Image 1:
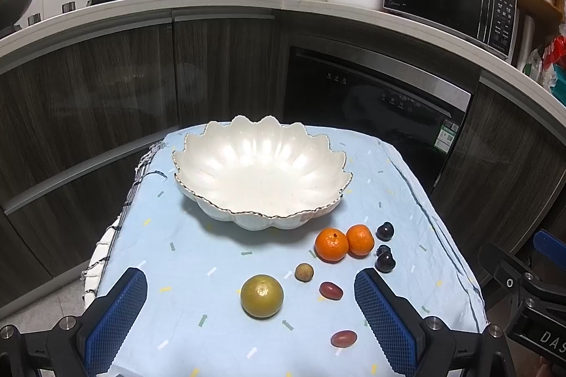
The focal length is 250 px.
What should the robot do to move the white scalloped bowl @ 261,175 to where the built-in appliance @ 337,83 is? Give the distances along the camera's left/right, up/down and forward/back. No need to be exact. Right 24 centimeters; up 30 centimeters; forward 21 centimeters.
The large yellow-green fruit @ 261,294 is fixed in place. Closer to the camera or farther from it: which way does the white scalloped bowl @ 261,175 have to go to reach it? Closer.
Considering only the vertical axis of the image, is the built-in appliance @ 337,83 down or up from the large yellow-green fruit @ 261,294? Up.
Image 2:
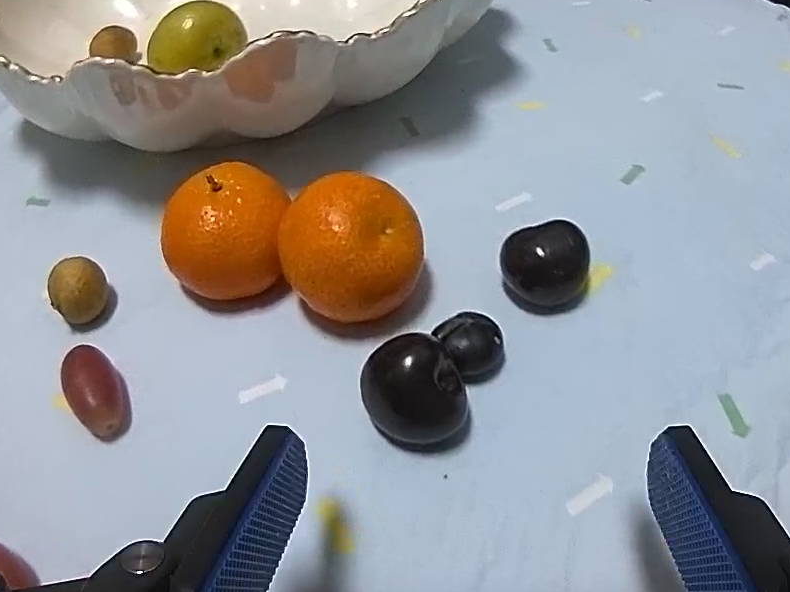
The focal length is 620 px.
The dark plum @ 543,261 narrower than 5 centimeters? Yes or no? Yes.
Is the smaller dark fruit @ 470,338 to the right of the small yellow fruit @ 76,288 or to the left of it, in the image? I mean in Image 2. Right.
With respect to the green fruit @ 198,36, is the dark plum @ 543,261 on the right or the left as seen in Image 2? Right.
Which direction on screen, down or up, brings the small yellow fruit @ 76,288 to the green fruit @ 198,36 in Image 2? Up.
